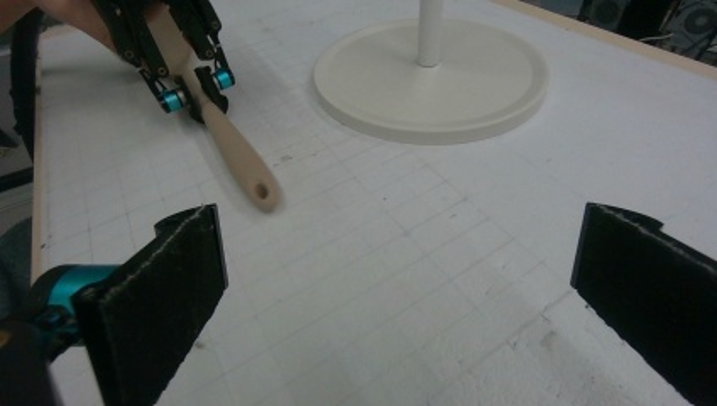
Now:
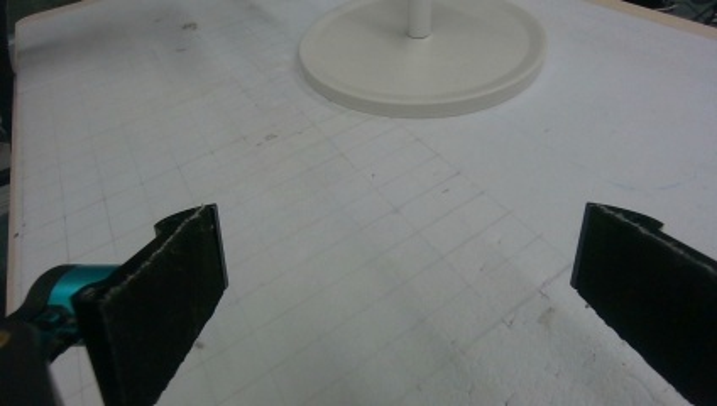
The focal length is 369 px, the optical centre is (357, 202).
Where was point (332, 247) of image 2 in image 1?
[345, 267]
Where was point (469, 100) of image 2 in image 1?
[475, 129]
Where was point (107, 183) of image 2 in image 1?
[129, 198]
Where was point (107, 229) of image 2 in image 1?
[130, 243]
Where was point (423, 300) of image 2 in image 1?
[432, 320]
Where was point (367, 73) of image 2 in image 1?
[379, 99]
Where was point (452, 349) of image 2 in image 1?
[459, 368]
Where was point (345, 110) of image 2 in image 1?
[357, 134]
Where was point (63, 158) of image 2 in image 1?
[86, 172]
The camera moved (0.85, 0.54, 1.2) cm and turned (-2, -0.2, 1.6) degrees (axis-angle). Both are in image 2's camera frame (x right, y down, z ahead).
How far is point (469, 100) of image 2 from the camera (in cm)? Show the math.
In image 1: (475, 129)
Lens distortion: small
With the camera's turn undone = (475, 129) rotated by (2, 0.2, -1.6) degrees = (475, 112)
Disparity in y = 112 - 100 = 12 px
Pixels from centre = 112 - 202 = -90 px
Depth = (focal length × move down - pixels from centre × move ahead) / disparity = (369 × 0.54 - (-90) × 1.2) / 12 = (199.26 - (-108)) / 12 = 307.26 / 12 = 25.6 cm
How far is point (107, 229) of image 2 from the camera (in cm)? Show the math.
In image 1: (130, 243)
Lens distortion: small
With the camera's turn undone = (130, 243) rotated by (2, 0.2, -1.6) degrees = (134, 236)
Disparity in x = 134 - 107 = 27 px
Pixels from centre = 134 - 357 = -223 px
Depth = (focal length × move right - pixels from centre × move ahead) / disparity = (369 × 0.85 - (-223) × 1.2) / 27 = (313.65 - (-267.6)) / 27 = 581.25 / 27 = 21.5 cm
